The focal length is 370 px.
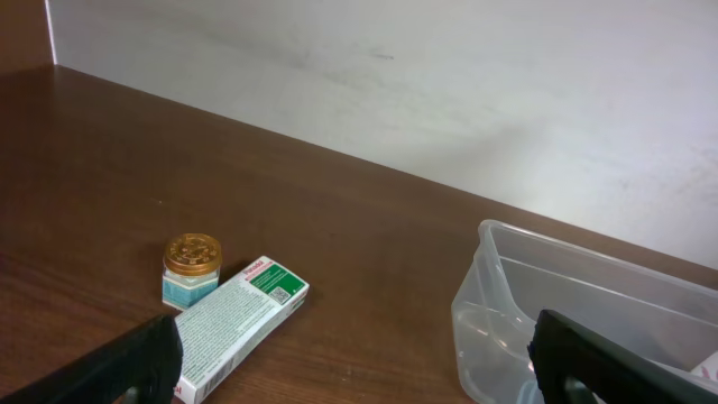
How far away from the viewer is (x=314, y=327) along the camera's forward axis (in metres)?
0.303

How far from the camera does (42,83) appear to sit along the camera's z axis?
0.542m

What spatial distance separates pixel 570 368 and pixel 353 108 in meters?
0.562

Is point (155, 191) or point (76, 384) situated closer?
point (76, 384)

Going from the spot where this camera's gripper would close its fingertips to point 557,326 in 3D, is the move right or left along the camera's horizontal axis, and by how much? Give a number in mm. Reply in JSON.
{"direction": "right", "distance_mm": 47}

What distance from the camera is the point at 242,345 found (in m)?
0.241

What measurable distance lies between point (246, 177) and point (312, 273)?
18.6 centimetres

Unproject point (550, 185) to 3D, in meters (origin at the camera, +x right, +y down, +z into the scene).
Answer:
(0.329, -0.030, 0.629)

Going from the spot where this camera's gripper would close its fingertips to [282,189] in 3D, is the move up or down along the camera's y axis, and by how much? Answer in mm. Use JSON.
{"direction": "up", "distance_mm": 52}

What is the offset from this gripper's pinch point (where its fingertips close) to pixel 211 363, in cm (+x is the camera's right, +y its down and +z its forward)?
(-9.1, 6.5, 12.7)

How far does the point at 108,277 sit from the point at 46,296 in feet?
0.127

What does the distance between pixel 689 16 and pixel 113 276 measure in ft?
2.456

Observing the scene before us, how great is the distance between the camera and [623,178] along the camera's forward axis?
609 millimetres

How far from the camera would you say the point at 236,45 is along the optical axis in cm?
57.7

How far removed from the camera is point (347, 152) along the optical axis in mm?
640

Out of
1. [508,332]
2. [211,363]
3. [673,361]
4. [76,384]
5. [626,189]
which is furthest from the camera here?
[626,189]

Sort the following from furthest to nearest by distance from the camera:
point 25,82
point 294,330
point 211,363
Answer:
point 25,82, point 294,330, point 211,363

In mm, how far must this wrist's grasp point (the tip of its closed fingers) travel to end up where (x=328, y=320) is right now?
230

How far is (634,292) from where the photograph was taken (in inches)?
13.39

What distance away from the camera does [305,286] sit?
30.1cm

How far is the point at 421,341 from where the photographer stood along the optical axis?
32.3 centimetres

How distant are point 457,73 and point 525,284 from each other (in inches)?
13.80

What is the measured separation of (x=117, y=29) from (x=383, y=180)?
19.55 inches

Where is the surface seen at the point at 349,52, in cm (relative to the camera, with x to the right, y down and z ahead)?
(-1.7, -23.4, 56.4)

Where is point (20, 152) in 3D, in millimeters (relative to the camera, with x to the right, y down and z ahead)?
(-369, -56, 391)

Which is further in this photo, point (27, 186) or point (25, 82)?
point (25, 82)

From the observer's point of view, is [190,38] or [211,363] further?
[190,38]
